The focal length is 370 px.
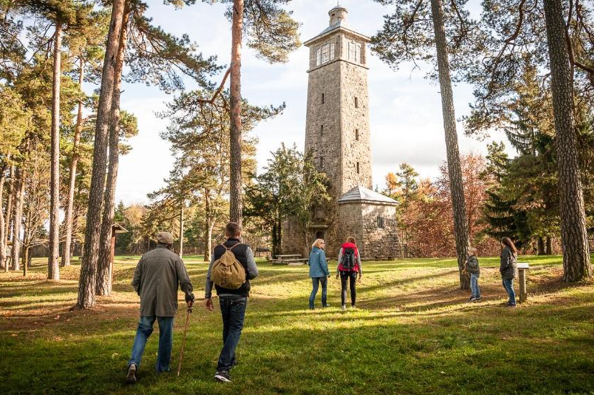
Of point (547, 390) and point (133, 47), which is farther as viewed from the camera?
point (133, 47)

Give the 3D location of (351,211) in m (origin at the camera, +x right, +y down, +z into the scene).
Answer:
(3.47, 0.86, 23.66)

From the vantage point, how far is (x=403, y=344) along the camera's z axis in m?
5.47

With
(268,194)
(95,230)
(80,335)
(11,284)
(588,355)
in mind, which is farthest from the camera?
(268,194)

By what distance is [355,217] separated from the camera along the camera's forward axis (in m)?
23.5

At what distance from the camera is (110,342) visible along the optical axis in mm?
5818

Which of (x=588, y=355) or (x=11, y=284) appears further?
(x=11, y=284)

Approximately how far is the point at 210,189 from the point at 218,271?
2339 cm

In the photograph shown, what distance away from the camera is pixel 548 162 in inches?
635

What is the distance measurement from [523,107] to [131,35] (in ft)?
43.4

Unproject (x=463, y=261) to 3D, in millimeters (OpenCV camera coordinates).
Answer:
(4599, 1742, 10272)

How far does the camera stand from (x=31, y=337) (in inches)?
243

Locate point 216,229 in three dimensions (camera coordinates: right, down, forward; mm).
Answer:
(-7508, 2941, 35308)

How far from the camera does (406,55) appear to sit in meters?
12.3

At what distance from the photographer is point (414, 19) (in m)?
11.8

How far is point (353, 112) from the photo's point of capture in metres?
25.8

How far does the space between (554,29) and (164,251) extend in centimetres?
1031

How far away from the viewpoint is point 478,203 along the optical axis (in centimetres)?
2825

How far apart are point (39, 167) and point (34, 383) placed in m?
22.7

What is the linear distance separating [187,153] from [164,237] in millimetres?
12849

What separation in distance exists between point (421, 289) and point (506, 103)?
22.4ft

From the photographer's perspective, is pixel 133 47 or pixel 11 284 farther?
pixel 11 284

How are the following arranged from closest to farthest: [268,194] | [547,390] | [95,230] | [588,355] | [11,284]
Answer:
[547,390] < [588,355] < [95,230] < [11,284] < [268,194]
